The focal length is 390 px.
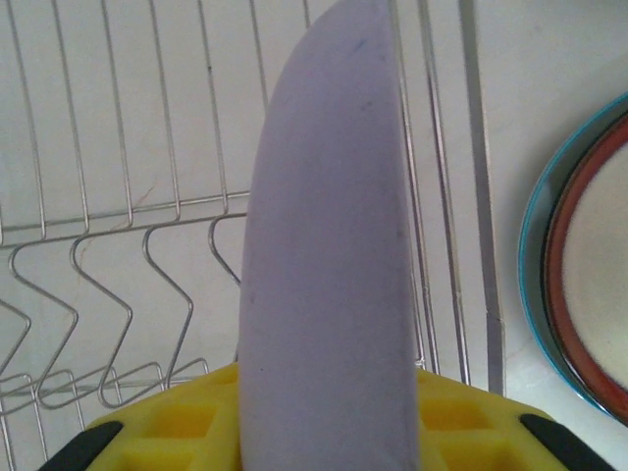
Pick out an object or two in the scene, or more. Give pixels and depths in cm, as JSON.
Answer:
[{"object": "lilac plate", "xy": [324, 246], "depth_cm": 5.7}]

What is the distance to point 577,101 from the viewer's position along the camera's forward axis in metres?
0.221

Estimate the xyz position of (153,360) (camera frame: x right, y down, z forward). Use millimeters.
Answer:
(-109, 85, 260)

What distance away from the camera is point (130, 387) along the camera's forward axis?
26.4cm

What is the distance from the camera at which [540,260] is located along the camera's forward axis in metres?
0.212

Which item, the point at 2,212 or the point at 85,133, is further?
the point at 2,212

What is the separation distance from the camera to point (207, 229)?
0.246 metres

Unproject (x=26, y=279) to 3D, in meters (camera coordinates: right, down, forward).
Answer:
(-0.204, 0.031, 0.270)

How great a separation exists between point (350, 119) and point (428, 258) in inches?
7.58

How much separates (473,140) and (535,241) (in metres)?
0.068

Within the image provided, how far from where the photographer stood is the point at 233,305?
0.249 metres

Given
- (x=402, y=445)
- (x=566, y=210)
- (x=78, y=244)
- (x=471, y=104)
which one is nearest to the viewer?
(x=402, y=445)

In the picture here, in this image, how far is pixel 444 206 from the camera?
23.5cm

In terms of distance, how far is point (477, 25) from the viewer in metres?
0.223

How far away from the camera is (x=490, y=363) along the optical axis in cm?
24.0

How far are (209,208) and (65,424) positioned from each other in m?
0.194

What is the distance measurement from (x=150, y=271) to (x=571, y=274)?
26.2 centimetres

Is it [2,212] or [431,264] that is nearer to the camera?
[431,264]
